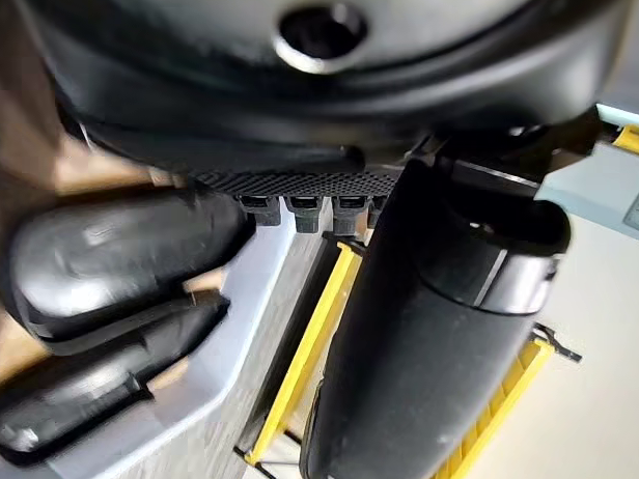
How far back from the lens is point (377, 429) (cm)? Just the number.
6.6
Would you say point (65, 458) is behind point (248, 22), depth-wise, from the camera's view? (Y/N)
Y.
what depth is point (83, 188) at
Measure in cm. Just the number.
29.5
What is the Euclidean distance between point (83, 188) and point (6, 460) (cm)? Just the number.
31.9
